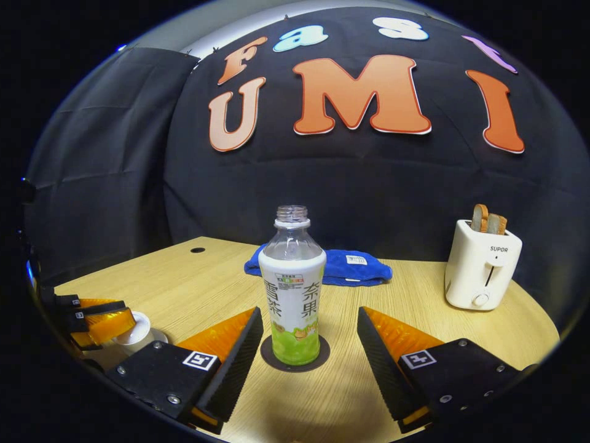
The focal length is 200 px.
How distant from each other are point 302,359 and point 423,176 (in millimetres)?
435

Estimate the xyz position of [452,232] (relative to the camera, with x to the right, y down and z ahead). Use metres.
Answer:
(0.374, 0.026, 0.362)

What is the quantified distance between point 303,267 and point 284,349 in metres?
0.12

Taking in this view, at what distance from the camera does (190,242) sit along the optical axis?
0.67 m

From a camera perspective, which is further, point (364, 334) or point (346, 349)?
point (346, 349)

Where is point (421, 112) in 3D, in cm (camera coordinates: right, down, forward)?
(27.1, -27.9, 30.4)

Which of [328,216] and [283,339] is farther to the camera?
[328,216]

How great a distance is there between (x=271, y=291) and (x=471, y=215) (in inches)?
18.03

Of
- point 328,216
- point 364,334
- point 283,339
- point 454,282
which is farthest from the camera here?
point 328,216

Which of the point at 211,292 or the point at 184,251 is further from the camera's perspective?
the point at 184,251

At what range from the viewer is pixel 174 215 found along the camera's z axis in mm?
799

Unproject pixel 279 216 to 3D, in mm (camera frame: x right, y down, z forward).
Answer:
(-11, -4, 148)

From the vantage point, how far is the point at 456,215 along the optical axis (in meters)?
0.34

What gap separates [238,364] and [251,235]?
56.2 cm

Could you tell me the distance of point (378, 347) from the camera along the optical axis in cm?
8.0

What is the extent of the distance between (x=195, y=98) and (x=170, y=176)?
43.1 cm

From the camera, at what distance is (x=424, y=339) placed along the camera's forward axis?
7.5cm

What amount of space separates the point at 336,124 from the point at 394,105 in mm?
153

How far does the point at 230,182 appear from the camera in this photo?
1.992ft

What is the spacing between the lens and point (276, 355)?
6.85 inches

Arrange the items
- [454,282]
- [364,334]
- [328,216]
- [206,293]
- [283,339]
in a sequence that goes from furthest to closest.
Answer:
[328,216] > [206,293] > [454,282] > [283,339] > [364,334]

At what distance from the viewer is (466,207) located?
0.32 m

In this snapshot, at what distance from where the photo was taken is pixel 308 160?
0.48 m
